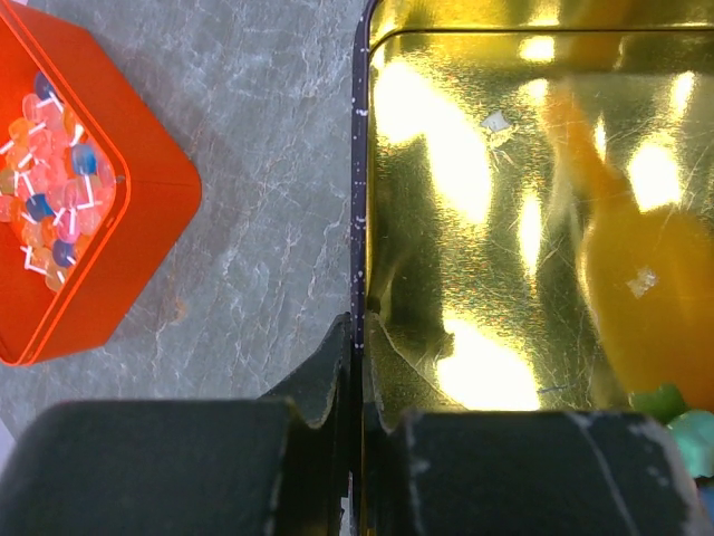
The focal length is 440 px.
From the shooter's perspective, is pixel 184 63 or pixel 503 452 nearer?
pixel 503 452

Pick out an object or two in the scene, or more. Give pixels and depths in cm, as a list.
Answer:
- gold tray (492,168): 17.5 cm

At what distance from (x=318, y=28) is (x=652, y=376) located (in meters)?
0.23

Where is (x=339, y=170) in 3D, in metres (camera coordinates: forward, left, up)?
(0.240, 0.013, 0.054)

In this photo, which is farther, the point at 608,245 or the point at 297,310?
the point at 297,310

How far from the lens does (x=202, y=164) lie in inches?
11.09

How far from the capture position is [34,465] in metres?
0.03

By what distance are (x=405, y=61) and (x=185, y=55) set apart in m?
0.18

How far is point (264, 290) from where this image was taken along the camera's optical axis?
0.27 meters

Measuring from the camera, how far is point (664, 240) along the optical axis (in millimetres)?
169

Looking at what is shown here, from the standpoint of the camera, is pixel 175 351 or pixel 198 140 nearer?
pixel 198 140

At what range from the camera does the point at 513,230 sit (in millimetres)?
177

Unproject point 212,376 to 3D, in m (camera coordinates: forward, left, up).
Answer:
(0.296, 0.103, -0.073)

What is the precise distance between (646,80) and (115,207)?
0.842ft

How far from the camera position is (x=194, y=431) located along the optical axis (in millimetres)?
33

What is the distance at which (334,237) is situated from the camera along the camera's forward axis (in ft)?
0.81

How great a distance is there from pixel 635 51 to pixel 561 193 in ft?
0.19

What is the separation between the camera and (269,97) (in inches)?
10.04
